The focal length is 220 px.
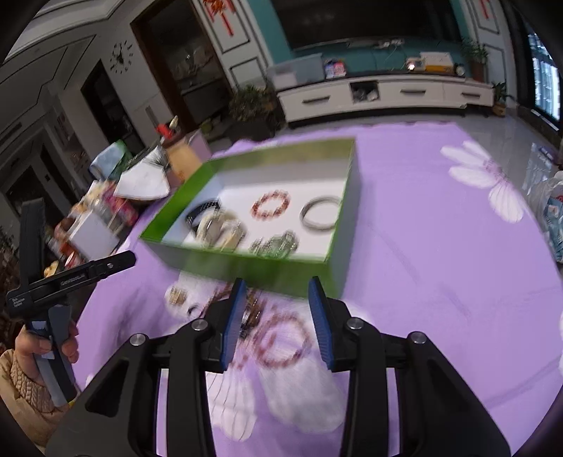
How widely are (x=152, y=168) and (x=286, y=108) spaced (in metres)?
1.475

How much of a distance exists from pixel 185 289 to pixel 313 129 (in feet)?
5.645

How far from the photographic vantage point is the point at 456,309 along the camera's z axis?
0.136 m

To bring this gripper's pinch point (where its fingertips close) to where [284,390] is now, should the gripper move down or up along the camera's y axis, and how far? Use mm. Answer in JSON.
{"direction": "down", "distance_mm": 101}

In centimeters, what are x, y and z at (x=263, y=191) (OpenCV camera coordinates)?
(-2.6, -6.4, 36.9)

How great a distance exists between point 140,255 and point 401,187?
18.77 inches

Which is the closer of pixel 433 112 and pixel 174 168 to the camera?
pixel 174 168

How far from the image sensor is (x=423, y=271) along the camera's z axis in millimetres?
178

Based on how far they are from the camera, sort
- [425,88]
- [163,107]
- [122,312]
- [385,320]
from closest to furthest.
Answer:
[385,320] → [122,312] → [425,88] → [163,107]

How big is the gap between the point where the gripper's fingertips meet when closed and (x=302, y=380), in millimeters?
96

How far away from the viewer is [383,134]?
396 mm

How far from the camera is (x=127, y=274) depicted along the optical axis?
34.3cm

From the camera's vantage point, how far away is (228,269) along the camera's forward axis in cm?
21.1

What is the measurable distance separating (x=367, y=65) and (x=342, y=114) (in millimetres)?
597

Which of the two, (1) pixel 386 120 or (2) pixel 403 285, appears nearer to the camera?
(2) pixel 403 285

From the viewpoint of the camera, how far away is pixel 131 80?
183.4 centimetres

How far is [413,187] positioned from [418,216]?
59mm

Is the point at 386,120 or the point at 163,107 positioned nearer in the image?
the point at 386,120

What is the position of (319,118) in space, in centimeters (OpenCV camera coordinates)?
(35.0, -94.6, 166.8)

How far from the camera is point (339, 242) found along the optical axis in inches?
6.65

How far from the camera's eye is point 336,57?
4.696 feet

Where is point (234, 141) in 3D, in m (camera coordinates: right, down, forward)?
(-0.392, -0.787, 1.808)

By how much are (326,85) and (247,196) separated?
1559 millimetres

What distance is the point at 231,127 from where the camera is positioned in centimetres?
179.2

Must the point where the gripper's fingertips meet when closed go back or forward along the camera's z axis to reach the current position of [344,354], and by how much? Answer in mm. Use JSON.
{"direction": "back", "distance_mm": 66}

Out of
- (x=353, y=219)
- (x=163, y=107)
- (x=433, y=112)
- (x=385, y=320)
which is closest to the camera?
(x=385, y=320)

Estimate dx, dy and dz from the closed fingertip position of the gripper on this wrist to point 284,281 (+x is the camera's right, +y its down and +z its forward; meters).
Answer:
(0.004, 0.010, 0.058)
